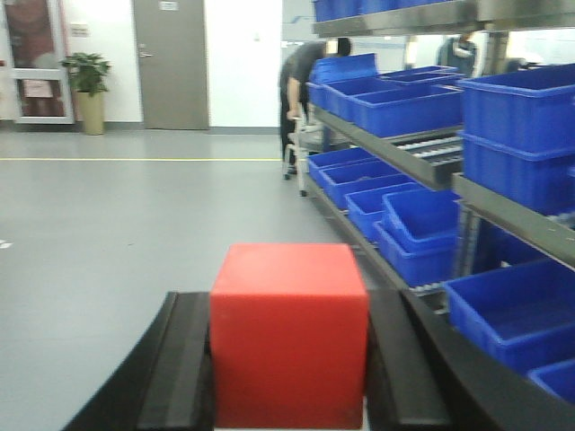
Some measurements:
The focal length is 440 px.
Point to a red block.
=> x=289, y=337
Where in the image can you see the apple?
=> Not in the image
